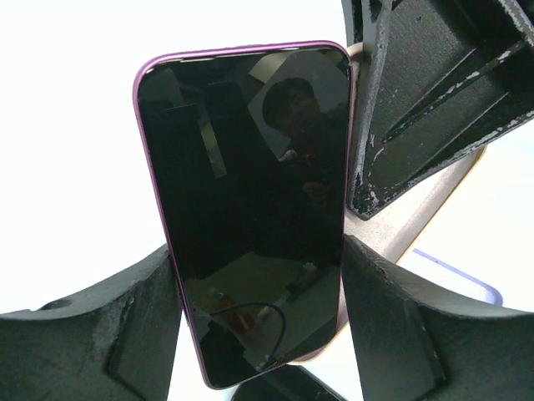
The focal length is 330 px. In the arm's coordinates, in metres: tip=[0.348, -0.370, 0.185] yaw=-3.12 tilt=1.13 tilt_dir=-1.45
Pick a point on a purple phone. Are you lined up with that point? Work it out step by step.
Purple phone: at (244, 125)
Going straight down, the gripper lands at: (265, 241)
Offset right in the picture ≈ 0.007 m, ignoring height (the point only appears left of the landing spot because of the viewpoint)
Offset up in the picture ≈ 0.030 m
Picture right, in the arm's axes = (cos(yaw), sin(yaw)) = (cos(-3.12), sin(-3.12)) = (-1.000, -0.022)
Picture up, in the arm's axes = (-sin(yaw), cos(yaw)) = (0.022, -1.000)
Move = offset right × picture right + offset up × picture up = 0.007 × (-1.000, -0.022) + 0.030 × (0.022, -1.000) = (-0.006, -0.030) m
New position = tip + move = (0.348, -0.370) + (-0.006, -0.030) = (0.342, -0.400) m
Distance to move = √((-0.006)² + (-0.030)²) = 0.031 m
Lined up (within 0.02 m)? 0.031 ≥ 0.02, so no
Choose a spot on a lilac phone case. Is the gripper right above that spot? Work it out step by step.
Lilac phone case: at (284, 46)
Going straight down, the gripper lands at: (265, 241)
Offset right in the picture ≈ 0.021 m
Offset up in the picture ≈ 0.052 m
Picture right, in the arm's axes = (cos(yaw), sin(yaw)) = (cos(-3.12), sin(-3.12)) = (-1.000, -0.022)
Picture up, in the arm's axes = (-sin(yaw), cos(yaw)) = (0.022, -1.000)
Move = offset right × picture right + offset up × picture up = 0.021 × (-1.000, -0.022) + 0.052 × (0.022, -1.000) = (-0.020, -0.052) m
New position = tip + move = (0.348, -0.370) + (-0.020, -0.052) = (0.328, -0.422) m
Distance to move = √((-0.020)² + (-0.052)²) = 0.056 m
Lined up (within 0.02 m)? 0.056 ≥ 0.02, so no
